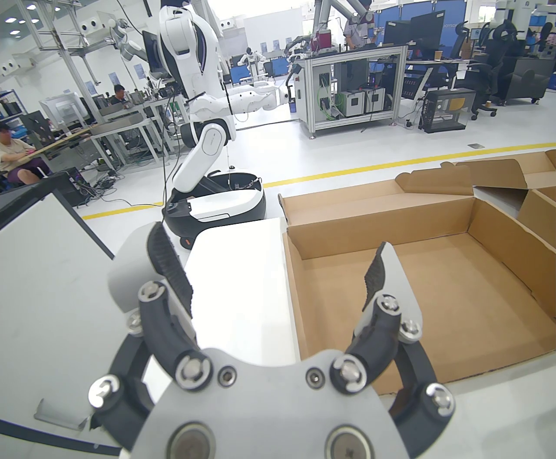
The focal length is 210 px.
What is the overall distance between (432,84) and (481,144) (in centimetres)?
111.5

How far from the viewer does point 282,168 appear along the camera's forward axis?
231.6cm

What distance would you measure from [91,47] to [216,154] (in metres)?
4.122

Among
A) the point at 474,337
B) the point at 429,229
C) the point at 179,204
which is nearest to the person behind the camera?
the point at 474,337

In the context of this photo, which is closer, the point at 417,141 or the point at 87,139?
the point at 417,141

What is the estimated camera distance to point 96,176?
3.229 meters

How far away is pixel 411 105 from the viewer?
287.2 cm

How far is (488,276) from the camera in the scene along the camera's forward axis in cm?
27.3

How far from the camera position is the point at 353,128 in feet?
9.393

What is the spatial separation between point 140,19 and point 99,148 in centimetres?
278.3

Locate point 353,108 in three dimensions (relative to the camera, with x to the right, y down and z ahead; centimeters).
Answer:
(111.5, -166.5, 274.1)

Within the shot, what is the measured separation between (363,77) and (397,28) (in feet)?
2.172

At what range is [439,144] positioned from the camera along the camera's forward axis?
2.169 meters

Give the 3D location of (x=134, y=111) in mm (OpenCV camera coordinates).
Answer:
(-2040, -1811, 2991)

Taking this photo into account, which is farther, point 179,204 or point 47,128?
point 47,128

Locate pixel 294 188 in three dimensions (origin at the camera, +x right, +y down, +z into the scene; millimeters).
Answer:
(228, -407, 1963)

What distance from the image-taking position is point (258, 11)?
156.18 inches

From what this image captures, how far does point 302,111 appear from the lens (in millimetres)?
2972

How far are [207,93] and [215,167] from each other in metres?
1.585

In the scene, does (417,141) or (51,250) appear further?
(417,141)

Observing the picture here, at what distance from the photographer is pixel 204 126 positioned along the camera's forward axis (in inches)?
46.30

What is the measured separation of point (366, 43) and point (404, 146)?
161.1 cm

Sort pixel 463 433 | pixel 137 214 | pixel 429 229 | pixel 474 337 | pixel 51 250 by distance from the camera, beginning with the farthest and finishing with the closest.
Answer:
pixel 137 214 → pixel 51 250 → pixel 429 229 → pixel 474 337 → pixel 463 433
